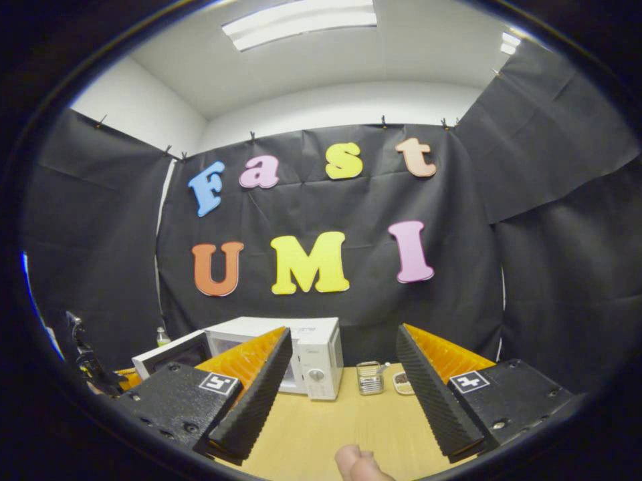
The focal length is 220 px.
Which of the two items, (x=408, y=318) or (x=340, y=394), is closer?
(x=340, y=394)

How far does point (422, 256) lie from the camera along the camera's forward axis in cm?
83.9

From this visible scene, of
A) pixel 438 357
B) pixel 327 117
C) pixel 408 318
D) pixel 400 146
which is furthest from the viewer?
pixel 327 117

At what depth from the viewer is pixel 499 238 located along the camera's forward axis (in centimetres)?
76.3

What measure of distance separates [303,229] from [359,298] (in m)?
0.43

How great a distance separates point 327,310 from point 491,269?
0.78 metres

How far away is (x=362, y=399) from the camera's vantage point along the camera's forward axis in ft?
1.53

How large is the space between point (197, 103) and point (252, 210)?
1.77m

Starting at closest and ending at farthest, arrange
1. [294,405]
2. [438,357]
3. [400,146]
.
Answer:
[438,357] → [294,405] → [400,146]

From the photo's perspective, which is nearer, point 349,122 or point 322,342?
point 322,342

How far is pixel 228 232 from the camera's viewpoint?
1.02 meters

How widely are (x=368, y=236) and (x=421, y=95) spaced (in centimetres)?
144.2

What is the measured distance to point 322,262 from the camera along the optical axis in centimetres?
92.1

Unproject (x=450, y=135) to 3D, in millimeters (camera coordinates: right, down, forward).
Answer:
(750, -714, 972)

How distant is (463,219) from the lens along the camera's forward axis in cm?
84.6

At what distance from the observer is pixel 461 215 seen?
852 millimetres

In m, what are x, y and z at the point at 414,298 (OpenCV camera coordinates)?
(0.388, 0.276, 0.809)

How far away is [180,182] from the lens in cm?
114.0

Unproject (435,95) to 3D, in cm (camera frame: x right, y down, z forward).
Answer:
(89.1, -134.9, 118.9)

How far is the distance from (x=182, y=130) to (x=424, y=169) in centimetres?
202.2

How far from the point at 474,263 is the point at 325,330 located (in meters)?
0.72

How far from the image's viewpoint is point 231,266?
96.1 cm

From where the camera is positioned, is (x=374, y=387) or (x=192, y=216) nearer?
(x=374, y=387)
